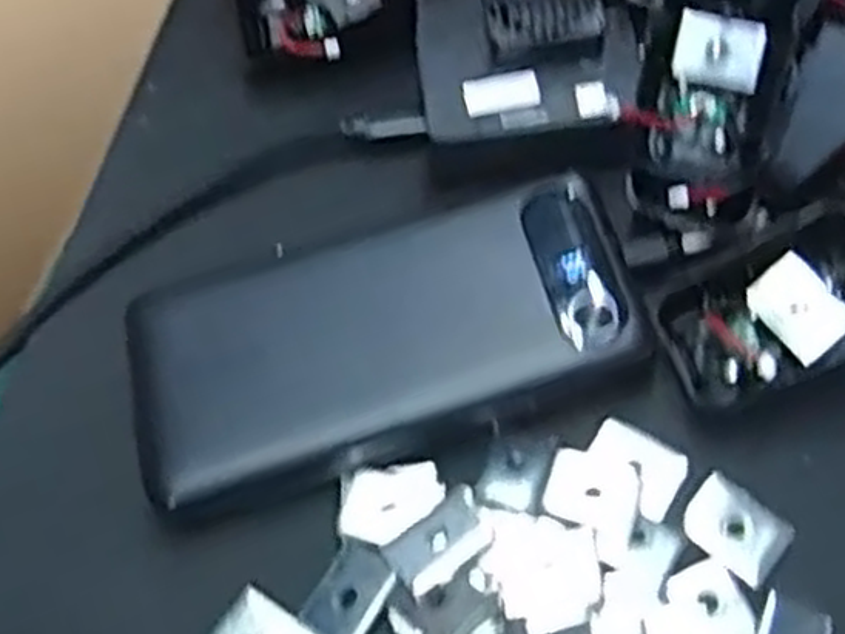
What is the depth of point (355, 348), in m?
0.332
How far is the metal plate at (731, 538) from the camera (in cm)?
32.2
